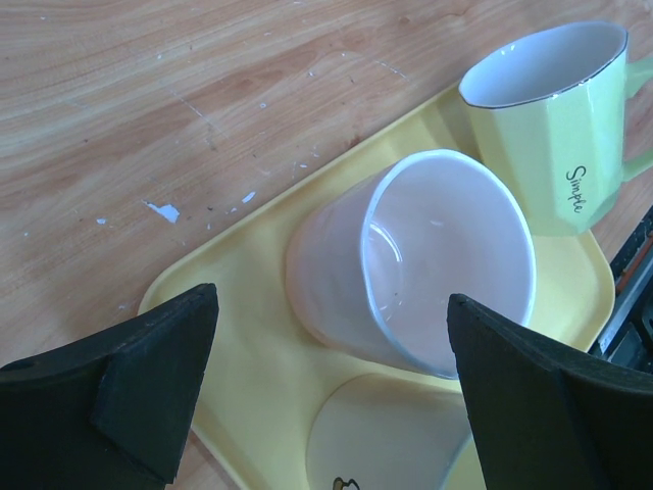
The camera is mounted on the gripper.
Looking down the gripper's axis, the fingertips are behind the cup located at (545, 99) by 0.11 m.
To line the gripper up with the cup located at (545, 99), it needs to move 0.11 m to the right.
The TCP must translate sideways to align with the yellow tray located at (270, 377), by 0.03 m to the left.
